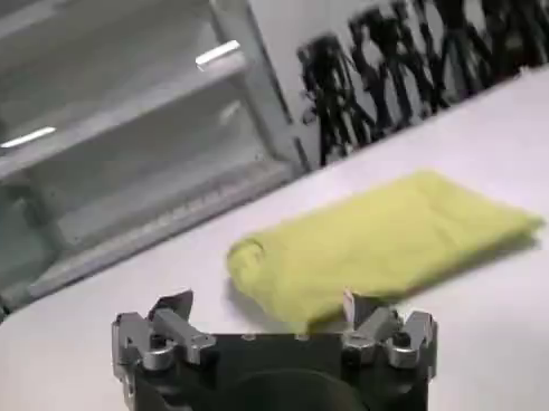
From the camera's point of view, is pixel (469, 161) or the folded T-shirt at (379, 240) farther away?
pixel (469, 161)

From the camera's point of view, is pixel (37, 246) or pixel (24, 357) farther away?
pixel (37, 246)

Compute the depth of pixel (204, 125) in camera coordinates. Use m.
1.47

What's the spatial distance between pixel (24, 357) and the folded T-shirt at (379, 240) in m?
0.48

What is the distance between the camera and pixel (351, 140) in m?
1.29

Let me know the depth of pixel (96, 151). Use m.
1.39

